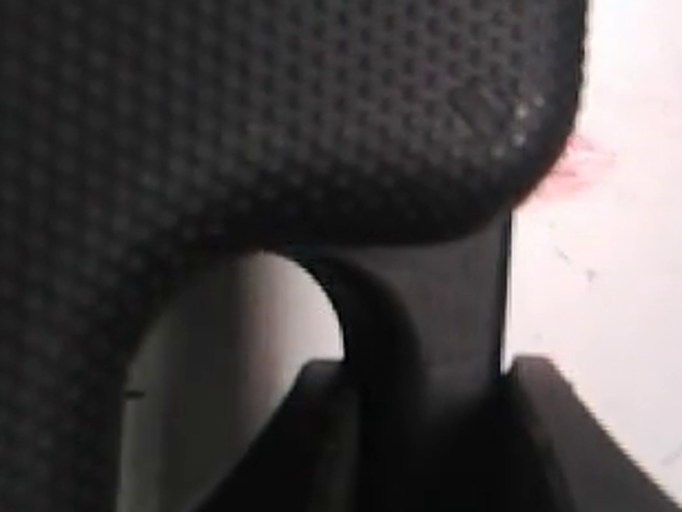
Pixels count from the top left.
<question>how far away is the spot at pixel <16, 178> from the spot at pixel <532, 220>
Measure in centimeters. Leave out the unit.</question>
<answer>9</answer>
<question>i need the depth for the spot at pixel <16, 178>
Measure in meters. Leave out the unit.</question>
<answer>0.08</answer>
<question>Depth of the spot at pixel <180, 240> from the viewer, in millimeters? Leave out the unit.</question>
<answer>79</answer>
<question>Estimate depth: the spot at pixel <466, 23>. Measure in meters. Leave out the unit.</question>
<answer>0.08</answer>
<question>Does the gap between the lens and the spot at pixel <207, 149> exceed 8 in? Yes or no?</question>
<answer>No</answer>
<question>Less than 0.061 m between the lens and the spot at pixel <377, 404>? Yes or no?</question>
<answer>No</answer>
